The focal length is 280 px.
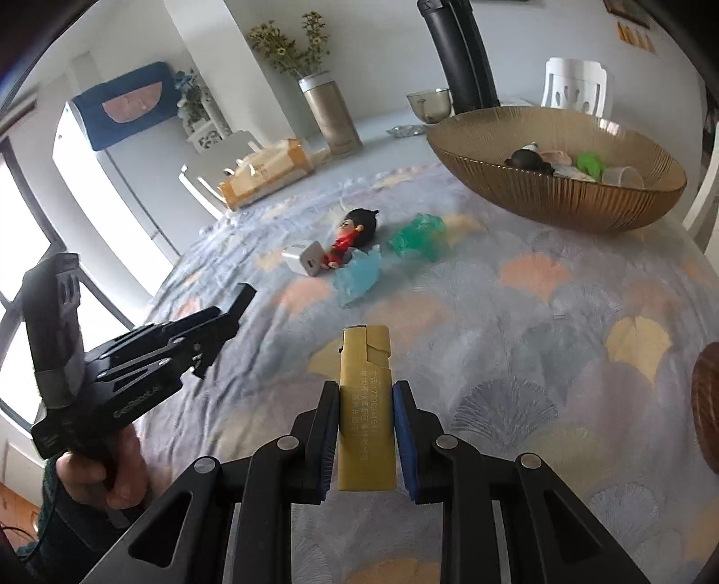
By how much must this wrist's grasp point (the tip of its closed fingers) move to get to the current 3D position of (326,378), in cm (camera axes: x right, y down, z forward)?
(-2.4, 0.0, 4.3)

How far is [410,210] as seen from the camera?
266mm

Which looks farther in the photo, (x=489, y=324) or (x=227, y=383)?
(x=227, y=383)

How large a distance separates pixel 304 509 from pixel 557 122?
1.512ft

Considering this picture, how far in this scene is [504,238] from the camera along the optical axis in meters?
0.196

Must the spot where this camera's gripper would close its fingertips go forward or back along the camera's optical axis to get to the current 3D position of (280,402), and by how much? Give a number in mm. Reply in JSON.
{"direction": "forward", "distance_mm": 43}

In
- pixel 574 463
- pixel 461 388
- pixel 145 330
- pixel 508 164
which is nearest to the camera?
pixel 574 463

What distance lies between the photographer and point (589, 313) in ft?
0.426

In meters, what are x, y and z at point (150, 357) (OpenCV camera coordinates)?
(-0.123, 0.022, 0.126)

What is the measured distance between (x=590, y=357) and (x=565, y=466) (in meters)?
0.063

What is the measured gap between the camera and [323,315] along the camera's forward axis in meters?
0.210

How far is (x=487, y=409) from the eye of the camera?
0.125 meters

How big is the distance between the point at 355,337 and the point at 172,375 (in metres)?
0.101

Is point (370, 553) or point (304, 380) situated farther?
point (304, 380)

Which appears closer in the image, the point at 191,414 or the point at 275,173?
the point at 191,414

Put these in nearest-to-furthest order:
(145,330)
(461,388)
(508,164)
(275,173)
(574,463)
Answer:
(574,463) < (461,388) < (145,330) < (508,164) < (275,173)

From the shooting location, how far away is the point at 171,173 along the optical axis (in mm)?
846

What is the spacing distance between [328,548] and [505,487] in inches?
3.82

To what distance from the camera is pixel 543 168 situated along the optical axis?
8.27 inches

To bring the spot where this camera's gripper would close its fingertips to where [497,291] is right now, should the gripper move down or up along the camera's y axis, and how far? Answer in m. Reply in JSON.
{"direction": "up", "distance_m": 0.055}

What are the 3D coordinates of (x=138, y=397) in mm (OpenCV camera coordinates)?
(-114, 40, 103)

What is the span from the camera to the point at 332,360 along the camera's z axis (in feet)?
0.591

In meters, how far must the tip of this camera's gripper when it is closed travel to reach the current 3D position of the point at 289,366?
0.080

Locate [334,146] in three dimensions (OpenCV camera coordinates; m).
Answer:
(-0.057, -0.355, 0.486)

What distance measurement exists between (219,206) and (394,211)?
1.998ft

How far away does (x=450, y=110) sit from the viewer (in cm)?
47.4

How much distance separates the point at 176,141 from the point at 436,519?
140.1 cm
